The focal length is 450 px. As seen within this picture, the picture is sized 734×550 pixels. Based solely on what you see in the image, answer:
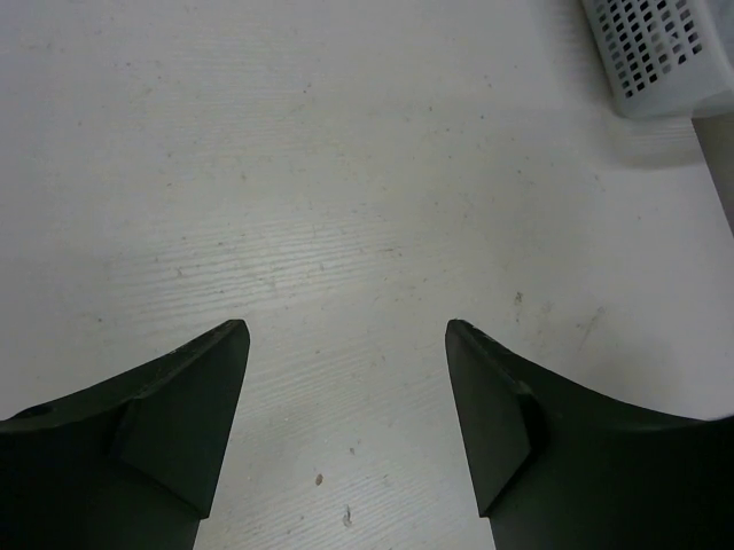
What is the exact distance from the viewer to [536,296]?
13.98 inches

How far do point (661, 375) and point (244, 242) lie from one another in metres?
0.395

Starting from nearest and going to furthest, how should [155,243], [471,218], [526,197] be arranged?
[155,243]
[471,218]
[526,197]

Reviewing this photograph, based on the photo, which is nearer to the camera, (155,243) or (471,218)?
(155,243)

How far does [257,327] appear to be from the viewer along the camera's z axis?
0.249 metres

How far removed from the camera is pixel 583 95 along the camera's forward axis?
44.3 cm

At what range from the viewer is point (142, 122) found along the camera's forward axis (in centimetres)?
24.1

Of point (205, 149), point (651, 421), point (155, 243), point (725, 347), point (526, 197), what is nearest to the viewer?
point (651, 421)

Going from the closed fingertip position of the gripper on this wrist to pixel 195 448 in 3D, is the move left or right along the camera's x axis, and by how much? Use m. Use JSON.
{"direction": "left", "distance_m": 0.034}

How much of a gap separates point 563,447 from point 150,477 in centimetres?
7.3

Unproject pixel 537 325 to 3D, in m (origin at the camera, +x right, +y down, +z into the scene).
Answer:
(0.140, 0.035, 0.349)

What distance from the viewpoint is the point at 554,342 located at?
1.164 feet

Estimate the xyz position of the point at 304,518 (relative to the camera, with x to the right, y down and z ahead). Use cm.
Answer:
(-2.9, 12.8, 24.0)

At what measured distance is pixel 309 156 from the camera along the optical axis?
28.5 centimetres

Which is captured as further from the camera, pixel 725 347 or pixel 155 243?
pixel 725 347

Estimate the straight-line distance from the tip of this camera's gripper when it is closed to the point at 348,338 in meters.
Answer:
0.125

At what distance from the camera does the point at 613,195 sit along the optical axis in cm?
43.2

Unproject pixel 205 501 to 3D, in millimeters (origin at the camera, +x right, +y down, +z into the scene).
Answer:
(-39, 56, 113)

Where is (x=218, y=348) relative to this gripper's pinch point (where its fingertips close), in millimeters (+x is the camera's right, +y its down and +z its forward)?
(-34, 2, -26)

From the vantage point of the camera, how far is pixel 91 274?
21.6 centimetres

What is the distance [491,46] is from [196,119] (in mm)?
276

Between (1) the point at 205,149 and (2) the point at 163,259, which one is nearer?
(2) the point at 163,259

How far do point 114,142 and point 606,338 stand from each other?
1.297 feet

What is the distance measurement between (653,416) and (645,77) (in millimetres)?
473

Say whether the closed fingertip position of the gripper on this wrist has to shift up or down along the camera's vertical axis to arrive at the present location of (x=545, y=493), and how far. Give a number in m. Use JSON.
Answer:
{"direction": "down", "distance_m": 0.018}

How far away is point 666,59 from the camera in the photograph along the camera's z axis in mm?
399

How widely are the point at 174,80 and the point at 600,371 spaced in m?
0.383
